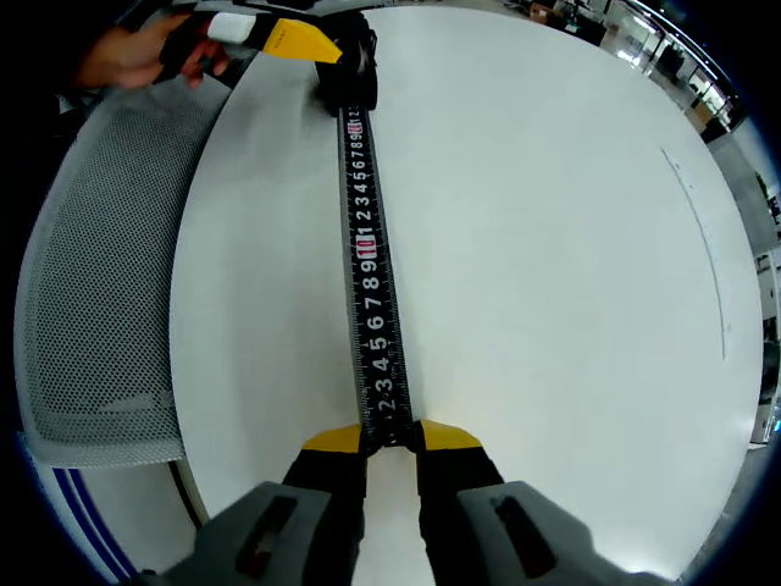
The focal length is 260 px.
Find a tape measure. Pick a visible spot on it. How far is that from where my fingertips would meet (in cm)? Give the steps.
Where the fingertips would meet: at (403, 419), depth: about 12.5 cm
Tape measure: at (375, 330), depth: about 11.4 cm
Forward = object depth - fingertip depth = 11.4 - 12.5 = -1.1 cm
Right of the fingertips: about -1.3 cm
Down from the fingertips: about -4.9 cm
Distance = sqrt(forward^2 + right^2 + down^2) = sqrt((-1.1)^2 + (-1.3)^2 + (-4.9)^2) = 5.2 cm
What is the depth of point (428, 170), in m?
0.154
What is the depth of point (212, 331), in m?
0.137
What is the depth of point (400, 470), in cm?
11.4
